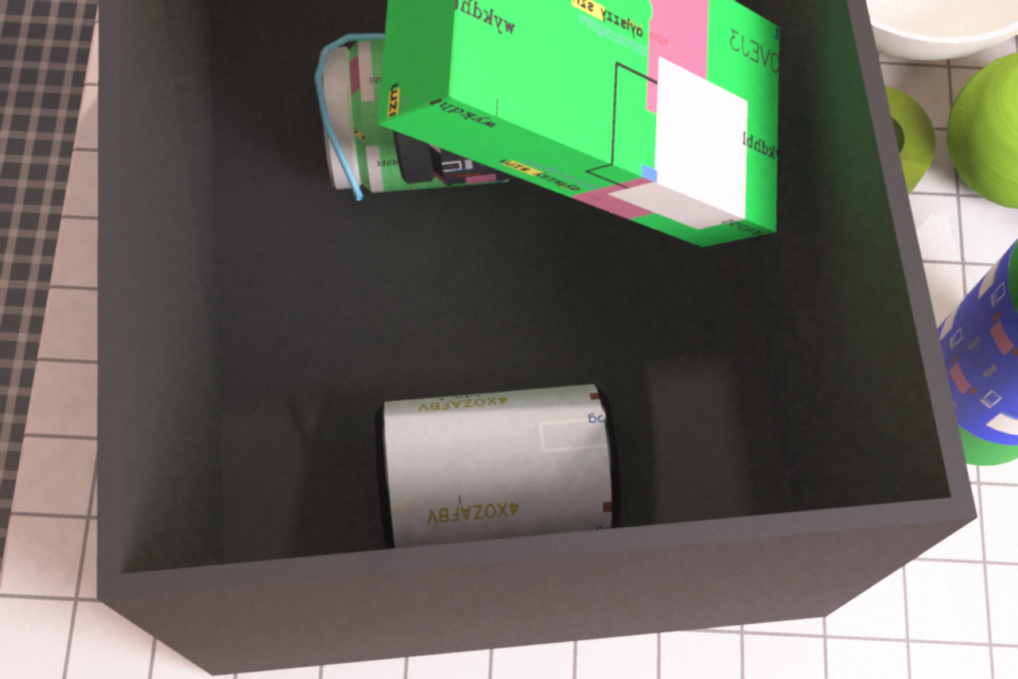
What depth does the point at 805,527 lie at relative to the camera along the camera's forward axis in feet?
1.568

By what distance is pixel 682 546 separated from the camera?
477mm

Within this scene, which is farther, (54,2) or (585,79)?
(54,2)

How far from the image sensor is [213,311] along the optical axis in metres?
0.719

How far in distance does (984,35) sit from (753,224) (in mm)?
244

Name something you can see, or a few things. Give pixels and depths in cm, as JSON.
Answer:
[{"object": "box", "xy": [600, 102], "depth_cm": 50.9}]

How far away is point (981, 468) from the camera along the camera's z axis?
0.715 m

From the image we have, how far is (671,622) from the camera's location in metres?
0.653

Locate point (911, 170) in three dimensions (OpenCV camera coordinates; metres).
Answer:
(0.216, -0.091, 0.752)

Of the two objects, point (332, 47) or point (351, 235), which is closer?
point (332, 47)

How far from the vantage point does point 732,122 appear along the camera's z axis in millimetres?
566

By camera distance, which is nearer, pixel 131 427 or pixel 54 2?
pixel 131 427

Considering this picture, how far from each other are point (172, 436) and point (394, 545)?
11.9 centimetres

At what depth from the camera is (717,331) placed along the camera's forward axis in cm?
73.4

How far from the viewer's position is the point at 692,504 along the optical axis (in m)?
0.702

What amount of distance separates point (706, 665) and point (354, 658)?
170mm

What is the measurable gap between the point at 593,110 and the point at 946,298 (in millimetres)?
322

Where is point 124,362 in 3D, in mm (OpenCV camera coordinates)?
(-138, 8, 500)
